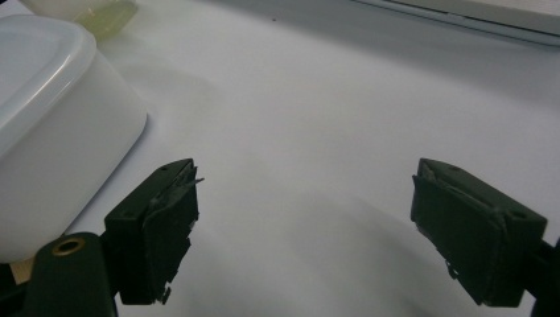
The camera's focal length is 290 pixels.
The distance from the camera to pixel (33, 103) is 0.122 m.
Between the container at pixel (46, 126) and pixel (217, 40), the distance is 0.137 m.
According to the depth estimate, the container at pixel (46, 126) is 0.130 m from the camera.
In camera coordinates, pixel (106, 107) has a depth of 0.154 m.
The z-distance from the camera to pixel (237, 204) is 0.148 m.
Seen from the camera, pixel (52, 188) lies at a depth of 0.143 m.
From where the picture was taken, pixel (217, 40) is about 0.227 m away.
